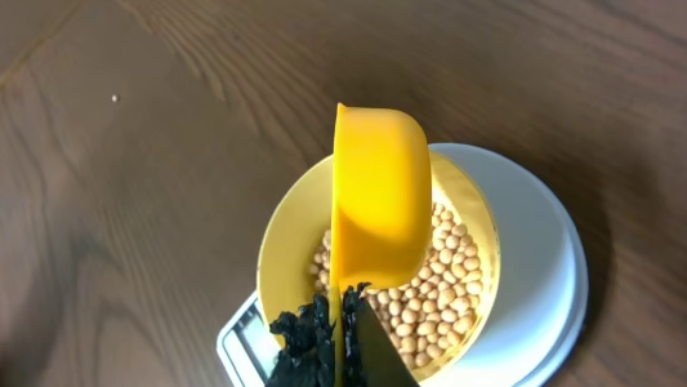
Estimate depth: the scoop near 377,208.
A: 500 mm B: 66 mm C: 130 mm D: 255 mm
C
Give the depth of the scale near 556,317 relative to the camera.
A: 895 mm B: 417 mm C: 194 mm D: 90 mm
C
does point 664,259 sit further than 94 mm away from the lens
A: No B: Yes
B
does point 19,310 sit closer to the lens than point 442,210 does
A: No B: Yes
A
